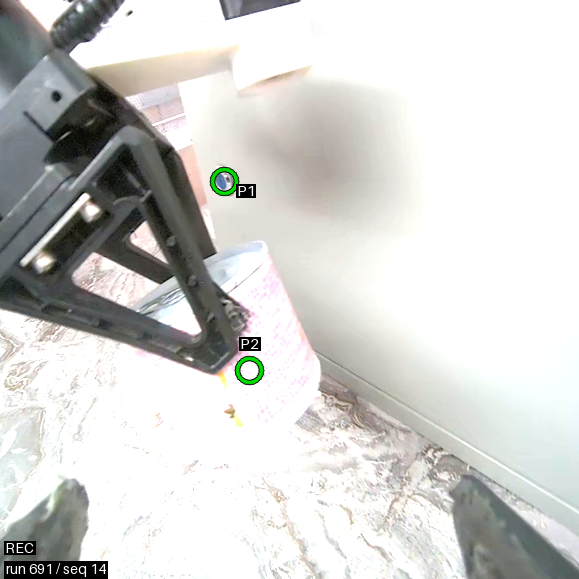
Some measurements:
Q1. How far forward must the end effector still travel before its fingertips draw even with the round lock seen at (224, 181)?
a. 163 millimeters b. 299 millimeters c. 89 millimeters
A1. b

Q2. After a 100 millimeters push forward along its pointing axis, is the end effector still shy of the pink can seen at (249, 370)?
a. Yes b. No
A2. b

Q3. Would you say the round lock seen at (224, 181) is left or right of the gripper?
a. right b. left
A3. b

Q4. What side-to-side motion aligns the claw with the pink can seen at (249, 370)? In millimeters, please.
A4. Left 5 millimeters.

